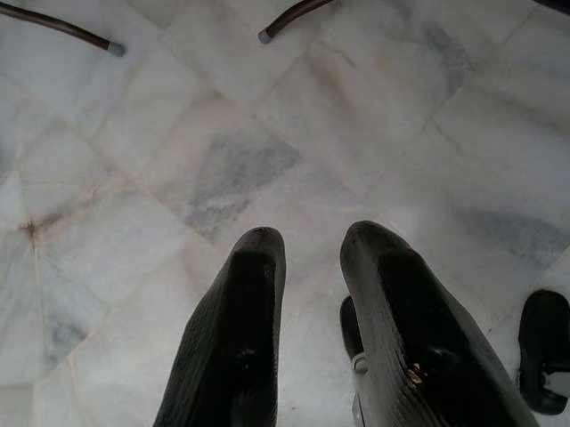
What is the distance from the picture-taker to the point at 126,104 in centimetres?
78.8

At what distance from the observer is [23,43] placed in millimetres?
863

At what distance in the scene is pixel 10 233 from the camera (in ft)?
2.568

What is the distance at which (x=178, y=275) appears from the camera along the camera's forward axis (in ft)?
2.348

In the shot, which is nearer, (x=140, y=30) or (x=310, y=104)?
(x=310, y=104)

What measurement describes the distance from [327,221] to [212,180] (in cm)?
24.4

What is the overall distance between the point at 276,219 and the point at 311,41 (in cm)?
36.7

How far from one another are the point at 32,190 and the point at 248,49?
562mm

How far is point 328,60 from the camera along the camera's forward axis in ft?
2.365

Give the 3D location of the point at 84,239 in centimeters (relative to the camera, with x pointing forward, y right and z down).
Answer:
(75.4, -42.7, 5.6)

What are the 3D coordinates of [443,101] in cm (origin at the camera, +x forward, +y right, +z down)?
(68.3, 29.3, -21.0)

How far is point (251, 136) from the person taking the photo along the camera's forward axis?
2.378ft

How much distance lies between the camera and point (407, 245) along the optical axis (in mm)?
82

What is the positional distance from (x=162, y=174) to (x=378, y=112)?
0.449 metres

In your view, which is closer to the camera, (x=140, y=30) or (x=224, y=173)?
(x=224, y=173)

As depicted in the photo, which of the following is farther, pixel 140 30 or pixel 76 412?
pixel 140 30

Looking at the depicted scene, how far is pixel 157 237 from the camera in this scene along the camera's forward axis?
73.0 centimetres

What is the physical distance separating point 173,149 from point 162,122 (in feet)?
0.223

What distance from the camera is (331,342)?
65.3 cm

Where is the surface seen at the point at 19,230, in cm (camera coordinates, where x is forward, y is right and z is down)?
(78.1, -58.4, 3.9)

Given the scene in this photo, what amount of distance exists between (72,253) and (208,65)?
0.488 m
